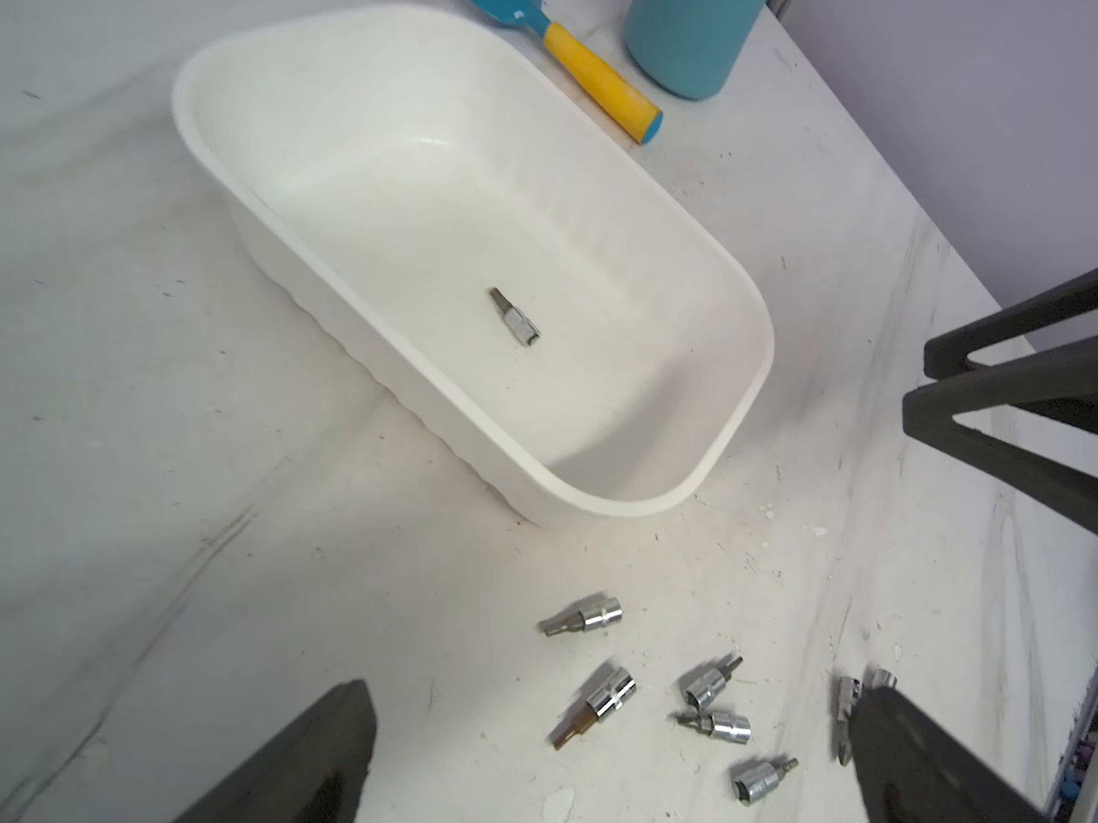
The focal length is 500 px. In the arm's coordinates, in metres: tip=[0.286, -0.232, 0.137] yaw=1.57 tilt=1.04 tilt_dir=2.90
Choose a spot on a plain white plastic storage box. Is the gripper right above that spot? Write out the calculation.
Plain white plastic storage box: at (420, 179)
Where the gripper would land: (500, 729)
Error right in the image ≈ -0.077 m
Error up in the image ≈ 0.252 m
Image right, in the arm's axes = (cos(yaw), sin(yaw)) = (cos(1.57), sin(1.57)) = (0.001, 1.000)
Image up, in the arm's axes = (-sin(yaw), cos(yaw)) = (-1.000, 0.001)
Move = error right × image right + error up × image up = -0.077 × (0.001, 1.000) + 0.252 × (-1.000, 0.001) = (-0.252, -0.077) m
Target = tip + move = (0.286, -0.232) + (-0.252, -0.077) = (0.034, -0.309) m
Length of the move = √((-0.252)² + (-0.077)²) = 0.264 m
Lined up (within 0.02 m)? 0.264 ≥ 0.02, so no
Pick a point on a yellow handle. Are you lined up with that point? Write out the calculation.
Yellow handle: at (623, 101)
Where the gripper would land: (500, 729)
Error right in the image ≈ 0.040 m
Error up in the image ≈ 0.377 m
Image right, in the arm's axes = (cos(yaw), sin(yaw)) = (cos(1.57), sin(1.57)) = (0.001, 1.000)
Image up, in the arm's axes = (-sin(yaw), cos(yaw)) = (-1.000, 0.001)
Move = error right × image right + error up × image up = 0.040 × (0.001, 1.000) + 0.377 × (-1.000, 0.001) = (-0.377, 0.040) m
Target = tip + move = (0.286, -0.232) + (-0.377, 0.040) = (-0.091, -0.192) m
Length of the move = √((-0.377)² + 0.040²) = 0.379 m
Lined up (within 0.02 m)? 0.379 ≥ 0.02, so no
